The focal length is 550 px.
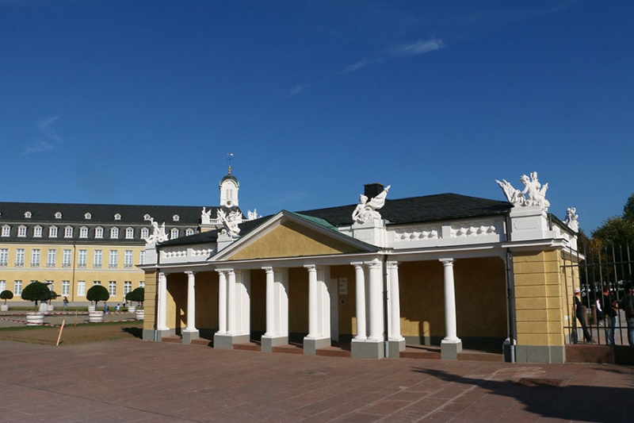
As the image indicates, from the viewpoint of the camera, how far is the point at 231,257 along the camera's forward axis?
22484mm

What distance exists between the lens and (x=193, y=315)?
2452 centimetres

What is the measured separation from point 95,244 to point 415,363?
211ft

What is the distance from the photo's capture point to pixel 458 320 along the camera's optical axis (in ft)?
62.6

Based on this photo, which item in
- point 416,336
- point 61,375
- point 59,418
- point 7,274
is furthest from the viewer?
point 7,274

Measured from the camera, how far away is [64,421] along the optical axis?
982 centimetres

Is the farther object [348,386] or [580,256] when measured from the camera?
[580,256]

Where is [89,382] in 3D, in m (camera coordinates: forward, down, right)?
(14.13, 4.39, -5.82)

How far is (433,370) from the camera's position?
15.0m

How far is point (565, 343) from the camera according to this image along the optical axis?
1659cm

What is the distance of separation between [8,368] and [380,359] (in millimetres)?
11503

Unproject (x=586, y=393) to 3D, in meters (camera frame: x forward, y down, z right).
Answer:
(11.03, 3.63, 5.40)

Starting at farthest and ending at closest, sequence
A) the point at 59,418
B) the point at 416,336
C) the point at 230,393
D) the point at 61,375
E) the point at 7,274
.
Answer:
the point at 7,274
the point at 416,336
the point at 61,375
the point at 230,393
the point at 59,418

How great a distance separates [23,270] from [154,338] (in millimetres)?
54379

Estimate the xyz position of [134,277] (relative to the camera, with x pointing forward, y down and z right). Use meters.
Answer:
(73.12, 8.72, -24.22)

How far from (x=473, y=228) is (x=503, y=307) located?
122 inches

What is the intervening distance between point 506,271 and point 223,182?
65331mm

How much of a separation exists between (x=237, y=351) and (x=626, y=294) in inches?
521

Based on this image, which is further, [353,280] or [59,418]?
[353,280]

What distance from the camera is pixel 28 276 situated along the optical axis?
2781 inches

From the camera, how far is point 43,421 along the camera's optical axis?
32.2 ft

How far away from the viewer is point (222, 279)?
22812mm
